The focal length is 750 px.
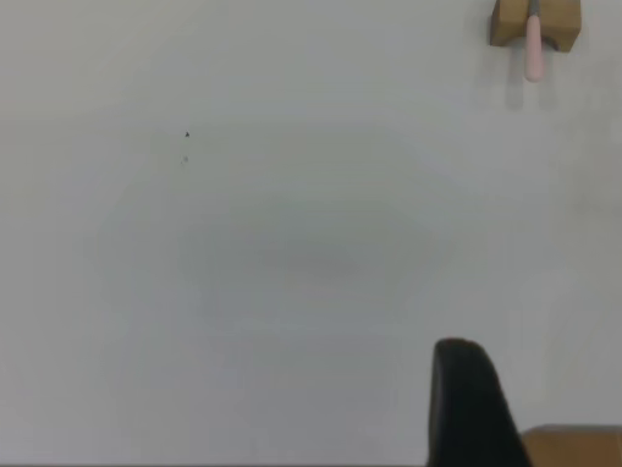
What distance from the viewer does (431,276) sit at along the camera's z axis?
0.52 m

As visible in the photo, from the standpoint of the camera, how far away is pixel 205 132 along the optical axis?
57.1 cm

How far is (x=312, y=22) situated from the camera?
0.62 meters

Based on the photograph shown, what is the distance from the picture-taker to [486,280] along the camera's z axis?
0.51m

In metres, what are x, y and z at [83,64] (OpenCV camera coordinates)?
(-0.181, -0.136, 0.601)

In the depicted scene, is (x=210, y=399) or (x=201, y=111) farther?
(x=201, y=111)

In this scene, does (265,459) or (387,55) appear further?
(387,55)

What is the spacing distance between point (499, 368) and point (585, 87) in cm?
24.3

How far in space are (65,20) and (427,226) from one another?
0.34 meters

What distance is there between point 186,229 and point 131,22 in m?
0.20

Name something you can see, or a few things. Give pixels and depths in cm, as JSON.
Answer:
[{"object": "spoon", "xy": [533, 23], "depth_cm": 57.2}]

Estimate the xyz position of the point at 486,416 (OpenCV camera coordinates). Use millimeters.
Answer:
(23, 24, 99)

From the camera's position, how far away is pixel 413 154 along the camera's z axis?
56.0 cm

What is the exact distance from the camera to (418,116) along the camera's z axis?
57.5 centimetres

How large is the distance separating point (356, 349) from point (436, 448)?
1.328 feet

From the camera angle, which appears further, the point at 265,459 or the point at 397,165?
the point at 397,165

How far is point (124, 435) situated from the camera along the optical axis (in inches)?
18.52

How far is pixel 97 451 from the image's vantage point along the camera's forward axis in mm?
466
